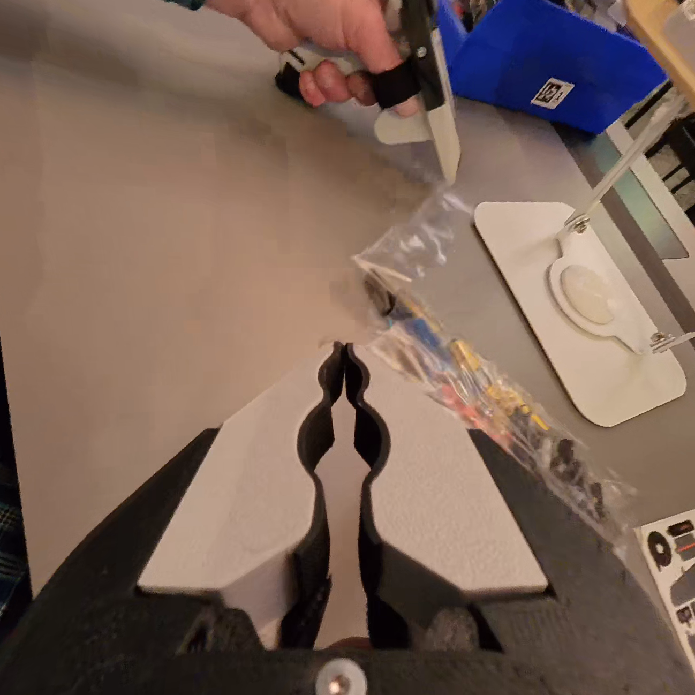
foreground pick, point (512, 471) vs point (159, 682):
Point (159, 682).
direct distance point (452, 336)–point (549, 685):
283 mm.
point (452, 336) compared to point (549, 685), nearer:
Point (549, 685).
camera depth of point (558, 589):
61 mm.
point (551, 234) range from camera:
438 mm.
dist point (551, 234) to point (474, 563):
438 mm.
